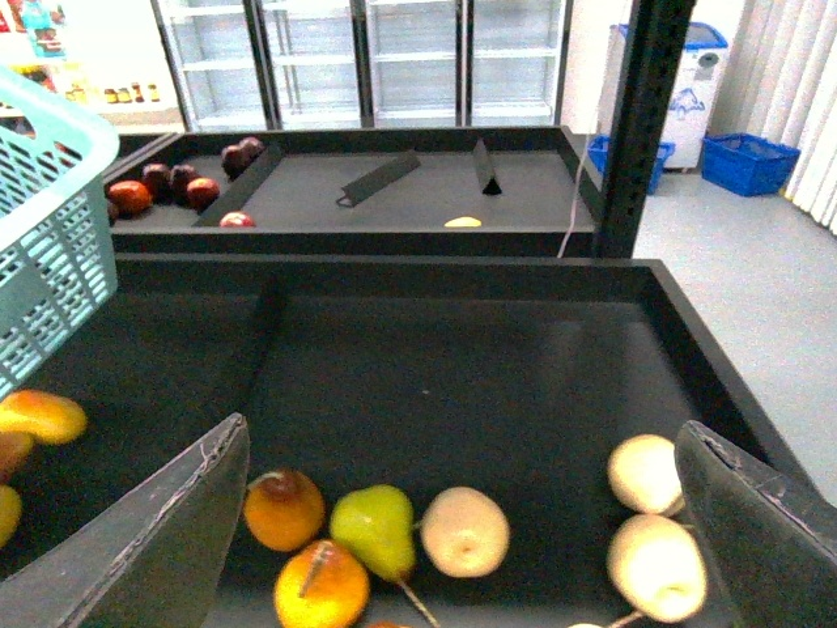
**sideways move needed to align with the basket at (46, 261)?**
Left 280 mm.

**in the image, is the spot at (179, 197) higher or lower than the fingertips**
Higher.

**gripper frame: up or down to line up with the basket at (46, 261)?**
Down.

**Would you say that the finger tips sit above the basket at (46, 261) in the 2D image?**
No.

